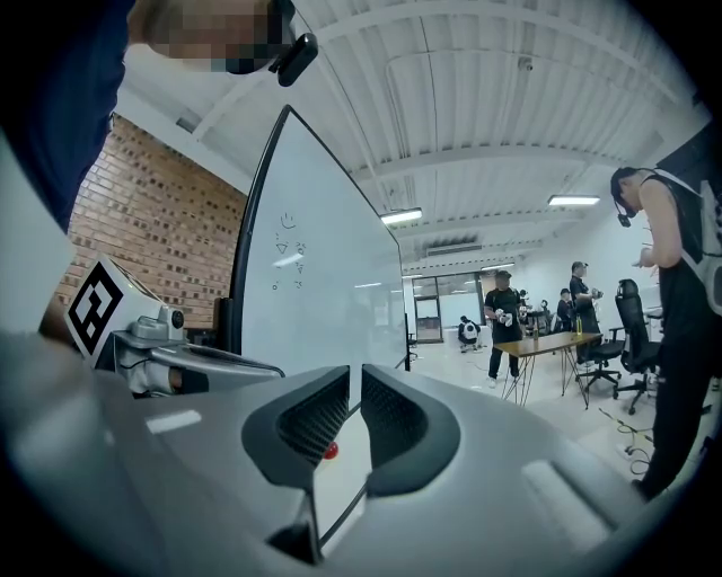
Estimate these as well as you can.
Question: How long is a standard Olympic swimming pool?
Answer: 50 metres

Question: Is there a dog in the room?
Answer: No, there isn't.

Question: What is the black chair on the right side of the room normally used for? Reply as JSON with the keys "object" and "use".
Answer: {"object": "office chair", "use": "sitting on, usually at a desk"}

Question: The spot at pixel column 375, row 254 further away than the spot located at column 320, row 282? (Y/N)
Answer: Y

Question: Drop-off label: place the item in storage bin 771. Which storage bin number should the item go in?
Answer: Bin 771

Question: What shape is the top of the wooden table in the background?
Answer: The table top is rectangular.

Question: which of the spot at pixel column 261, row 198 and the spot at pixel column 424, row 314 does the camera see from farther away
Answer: the spot at pixel column 424, row 314

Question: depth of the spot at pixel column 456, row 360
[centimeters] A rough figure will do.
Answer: around 295 centimetres

